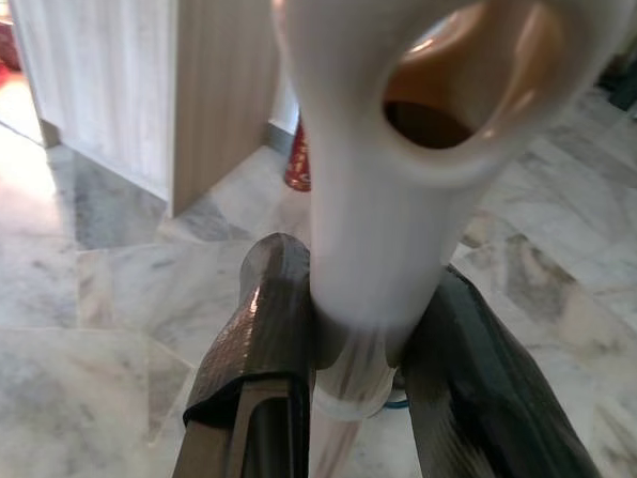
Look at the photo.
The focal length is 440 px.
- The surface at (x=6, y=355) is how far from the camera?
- 0.816 metres
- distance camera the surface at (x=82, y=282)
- 0.934 metres
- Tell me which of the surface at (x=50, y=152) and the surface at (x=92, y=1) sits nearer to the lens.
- the surface at (x=92, y=1)
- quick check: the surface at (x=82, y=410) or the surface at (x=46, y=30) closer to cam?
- the surface at (x=82, y=410)
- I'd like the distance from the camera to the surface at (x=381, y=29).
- 0.052 metres
